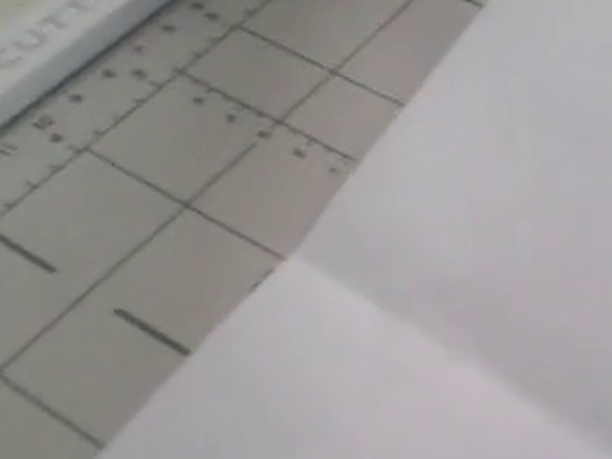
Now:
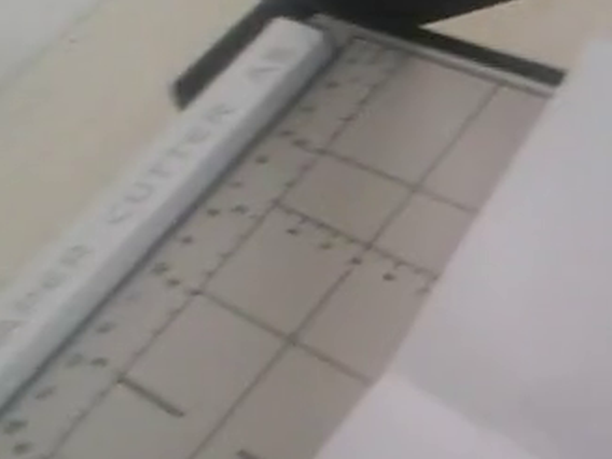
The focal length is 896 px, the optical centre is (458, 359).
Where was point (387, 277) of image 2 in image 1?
[296, 153]
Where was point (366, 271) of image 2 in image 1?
[274, 145]
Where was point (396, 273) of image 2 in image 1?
[306, 150]
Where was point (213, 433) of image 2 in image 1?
[96, 294]
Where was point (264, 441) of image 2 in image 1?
[154, 303]
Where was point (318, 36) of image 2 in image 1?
out of view
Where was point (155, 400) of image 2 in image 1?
[29, 258]
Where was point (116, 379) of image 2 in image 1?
out of view
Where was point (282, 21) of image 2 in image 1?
out of view
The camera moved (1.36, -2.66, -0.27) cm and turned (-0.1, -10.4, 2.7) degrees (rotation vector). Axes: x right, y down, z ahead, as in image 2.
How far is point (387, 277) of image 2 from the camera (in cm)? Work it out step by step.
Same point in image 1: (296, 153)
Lens distortion: small
Corrected for the turn = (296, 153) rotated by (0.1, 10.4, -2.7) degrees = (451, 159)
Parallax in y = 159 - 277 = -118 px
Pixels from centre = 159 - 359 = -200 px
Depth = (focal length * move down - pixels from centre * move ahead) / parallax = (896 * (-2.66) - (-200) * (-0.27)) / (-118) = (-2383.36 - 54) / (-118) = -2437.36 / (-118) = 20.7 cm
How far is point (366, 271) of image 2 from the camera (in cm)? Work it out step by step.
Same point in image 1: (274, 145)
Lens distortion: small
Corrected for the turn = (274, 145) rotated by (0.1, 10.4, -2.7) degrees = (429, 153)
Parallax in y = 153 - 271 = -118 px
Pixels from centre = 153 - 359 = -206 px
Depth = (focal length * move down - pixels from centre * move ahead) / parallax = (896 * (-2.66) - (-206) * (-0.27)) / (-118) = (-2383.36 - 55.62) / (-118) = -2438.98 / (-118) = 20.7 cm
